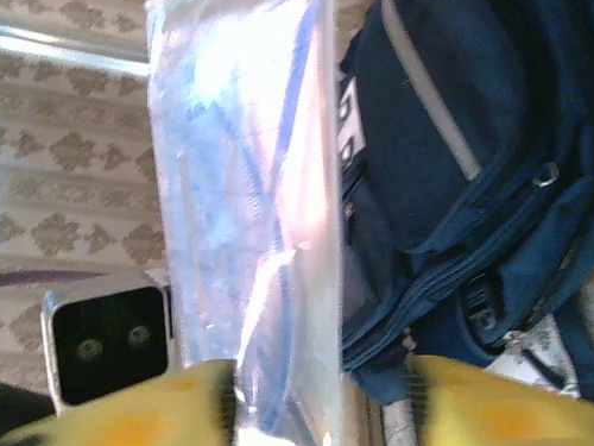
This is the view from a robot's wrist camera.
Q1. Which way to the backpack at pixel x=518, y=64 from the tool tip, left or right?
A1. right

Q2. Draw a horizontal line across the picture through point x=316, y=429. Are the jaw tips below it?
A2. no

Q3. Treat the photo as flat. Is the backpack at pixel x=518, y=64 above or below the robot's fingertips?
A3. above

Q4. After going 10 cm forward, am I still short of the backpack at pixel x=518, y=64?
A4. yes

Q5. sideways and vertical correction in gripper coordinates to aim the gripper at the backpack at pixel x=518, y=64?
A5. right: 11.0 cm; up: 3.3 cm

